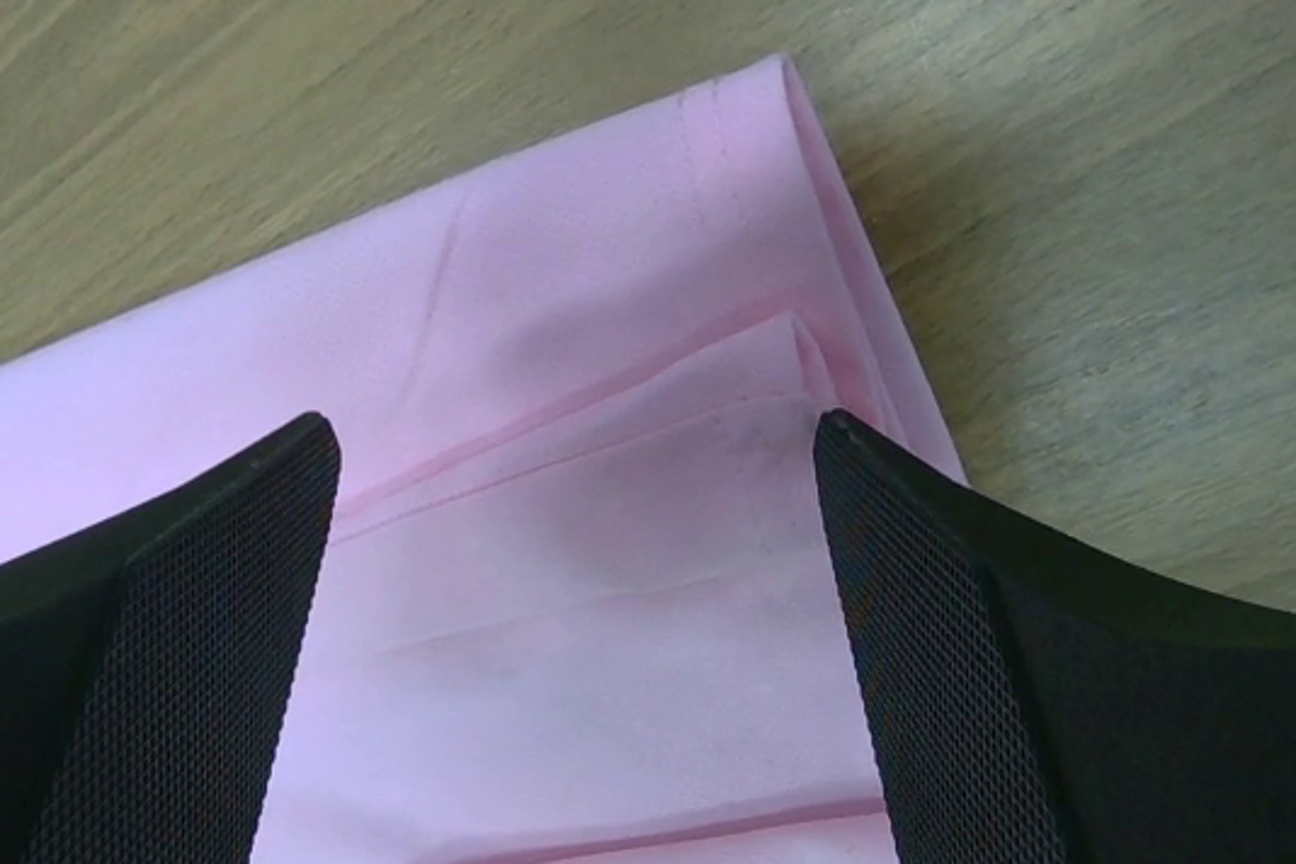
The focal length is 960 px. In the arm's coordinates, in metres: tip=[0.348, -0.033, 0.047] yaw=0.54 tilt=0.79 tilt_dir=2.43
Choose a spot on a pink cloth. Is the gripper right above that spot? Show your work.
Pink cloth: at (578, 678)
Where the gripper would land: (629, 391)
Error right in the picture: about -0.012 m
Error up in the picture: about -0.061 m
Picture right, in the arm's axes = (cos(yaw), sin(yaw)) = (cos(0.54), sin(0.54)) = (0.858, 0.514)
Picture up, in the arm's axes = (-sin(yaw), cos(yaw)) = (-0.514, 0.858)
Move = error right * picture right + error up * picture up = -0.012 * (0.858, 0.514) + (-0.061) * (-0.514, 0.858) = (0.021, -0.059) m
Goal = tip + move = (0.348, -0.033) + (0.021, -0.059) = (0.369, -0.092) m
Distance to move = sqrt(0.021^2 + (-0.059)^2) = 0.063 m
Lined up (within 0.02 m)? 0.063 >= 0.02, so no
